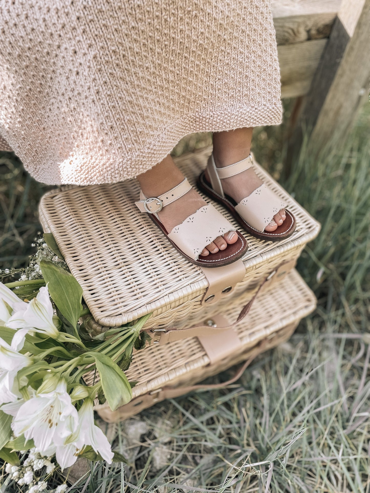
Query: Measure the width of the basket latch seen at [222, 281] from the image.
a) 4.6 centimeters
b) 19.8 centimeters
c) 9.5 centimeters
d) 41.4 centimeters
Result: a
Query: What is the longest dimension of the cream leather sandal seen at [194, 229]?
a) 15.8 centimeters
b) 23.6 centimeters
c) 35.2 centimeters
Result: a
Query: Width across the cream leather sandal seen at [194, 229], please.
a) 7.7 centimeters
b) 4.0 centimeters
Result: a
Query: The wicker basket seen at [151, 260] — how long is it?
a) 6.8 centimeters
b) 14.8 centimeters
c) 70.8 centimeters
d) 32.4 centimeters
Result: d
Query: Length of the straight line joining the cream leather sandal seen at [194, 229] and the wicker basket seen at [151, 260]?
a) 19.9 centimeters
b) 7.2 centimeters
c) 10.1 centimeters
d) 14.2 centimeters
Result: b
